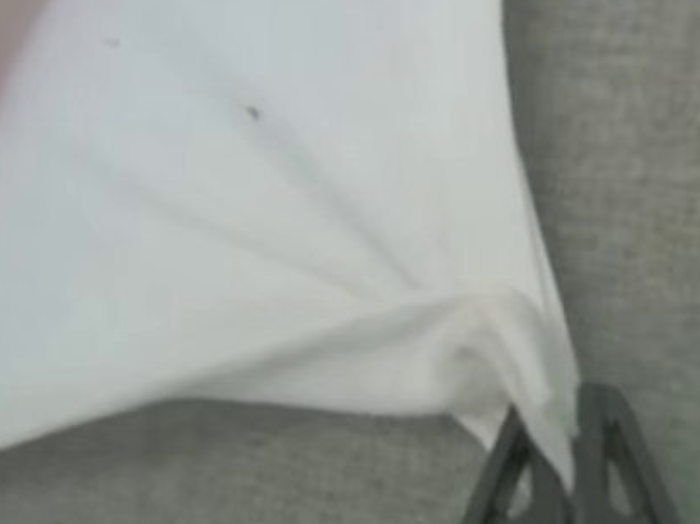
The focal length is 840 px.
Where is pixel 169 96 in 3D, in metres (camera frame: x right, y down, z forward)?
(-0.028, -0.027, 0.151)

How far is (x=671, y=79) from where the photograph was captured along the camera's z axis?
0.405 feet

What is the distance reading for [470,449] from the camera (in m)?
0.119

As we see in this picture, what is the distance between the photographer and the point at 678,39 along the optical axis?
125mm

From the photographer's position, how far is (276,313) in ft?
0.436

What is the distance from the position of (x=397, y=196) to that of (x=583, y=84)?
0.034m

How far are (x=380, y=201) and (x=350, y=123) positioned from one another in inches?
0.57

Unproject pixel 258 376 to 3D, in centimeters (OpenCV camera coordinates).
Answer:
(-1.4, 1.8, 13.2)

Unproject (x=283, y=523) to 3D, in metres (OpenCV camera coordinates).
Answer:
(-0.010, 0.040, 0.128)

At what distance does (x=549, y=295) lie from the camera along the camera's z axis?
11.3 centimetres

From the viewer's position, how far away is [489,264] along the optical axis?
11.9cm

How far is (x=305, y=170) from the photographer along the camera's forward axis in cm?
13.6

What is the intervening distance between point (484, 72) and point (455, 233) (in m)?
0.025

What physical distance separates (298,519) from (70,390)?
0.145ft

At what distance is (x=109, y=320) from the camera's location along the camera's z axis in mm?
147

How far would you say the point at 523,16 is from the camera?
0.136 m

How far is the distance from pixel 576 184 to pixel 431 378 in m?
0.037
